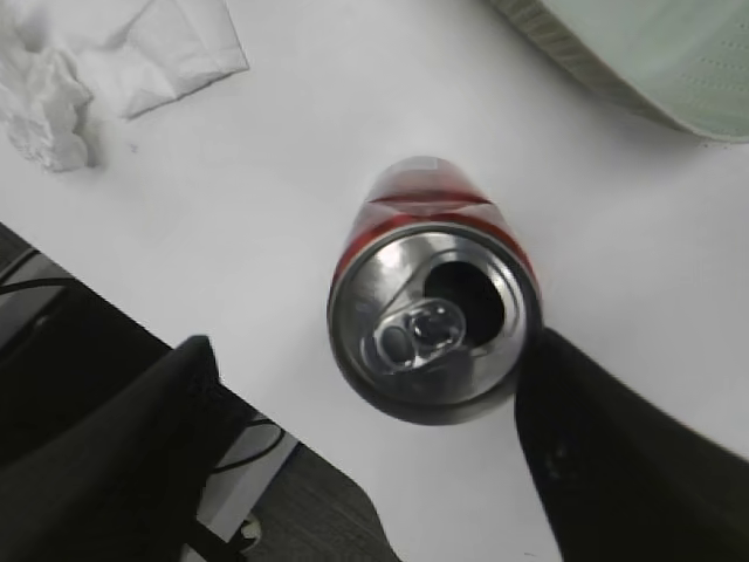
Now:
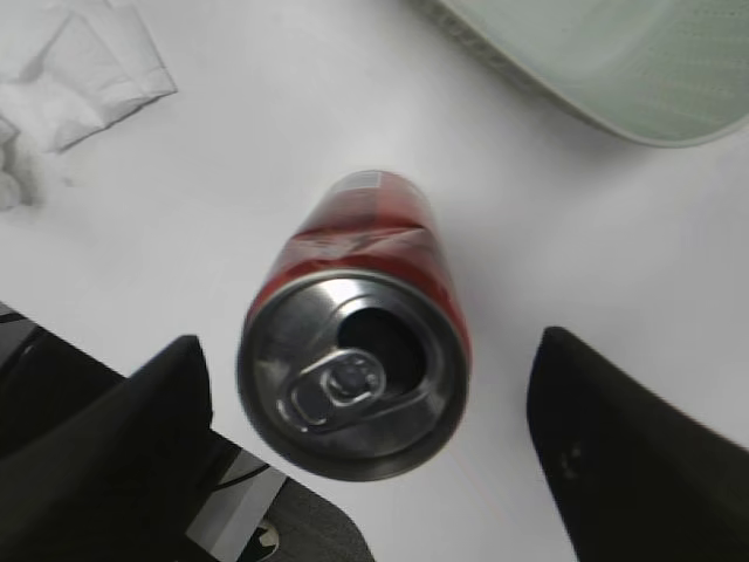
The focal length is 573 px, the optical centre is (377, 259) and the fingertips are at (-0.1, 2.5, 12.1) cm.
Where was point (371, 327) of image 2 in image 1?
[452, 282]
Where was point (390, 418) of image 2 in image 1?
[464, 368]
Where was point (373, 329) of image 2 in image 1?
[454, 284]
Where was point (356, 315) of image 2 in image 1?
[442, 268]
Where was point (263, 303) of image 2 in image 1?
[358, 252]
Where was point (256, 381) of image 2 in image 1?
[341, 327]
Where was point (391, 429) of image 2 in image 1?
[464, 378]
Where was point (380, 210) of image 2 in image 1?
[445, 185]
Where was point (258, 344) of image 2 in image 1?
[347, 290]
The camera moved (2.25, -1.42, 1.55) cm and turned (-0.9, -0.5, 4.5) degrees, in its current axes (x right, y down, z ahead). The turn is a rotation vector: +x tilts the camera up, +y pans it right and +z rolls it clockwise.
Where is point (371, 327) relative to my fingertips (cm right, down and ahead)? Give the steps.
Match in image 1: (452, 282)
Lens distortion: small
Corrected for the turn = (452, 282) rotated by (0.9, 0.5, -4.5) degrees = (458, 267)
Disparity in x = 458 − 371 = 87 px
Pixels from centre = 458 − 377 = 81 px
Depth = (focal length × move right − pixels from centre × move ahead) ÷ disparity = (573 × 2.25 − 81 × 1.55) ÷ 87 = (1289.25 − 125.55) ÷ 87 = 1163.7 ÷ 87 = 13.4 cm
Right of the camera = (x − centre x) × depth ÷ focal length = (371 − 377) × 13.4 ÷ 573 = -0.1 cm
Down from the camera = (y − centre y) × depth ÷ focal length = (327 − 259) × 13.4 ÷ 573 = 1.6 cm
From the fingertips = (right, down, depth) − fingertips = (-0.1, 1.6, 13.4) − (-0.1, 2.5, 12.1) = (0.0, -0.9, 1.3) cm
Between the fingers? maybe
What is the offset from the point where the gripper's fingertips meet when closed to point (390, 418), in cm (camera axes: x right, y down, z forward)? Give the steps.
Match in image 1: (464, 368)
Lens distortion: small
Corrected for the turn = (464, 368) rotated by (0.9, 0.5, -4.5) degrees = (477, 352)
Disparity in x = 477 − 390 = 87 px
Pixels from centre = 477 − 377 = 100 px
Depth = (focal length × move right − pixels from centre × move ahead) ÷ disparity = (573 × 2.25 − 100 × 1.55) ÷ 87 = (1289.25 − 155) ÷ 87 = 1134.25 ÷ 87 = 13.0 cm
Right of the camera = (x − centre x) × depth ÷ focal length = (390 − 377) × 13.0 ÷ 573 = 0.3 cm
Down from the camera = (y − centre y) × depth ÷ focal length = (418 − 259) × 13.0 ÷ 573 = 3.6 cm
From the fingertips = (right, down, depth) − fingertips = (0.3, 3.6, 13.0) − (-0.1, 2.5, 12.1) = (0.4, 1.1, 0.9) cm
Between the fingers? maybe
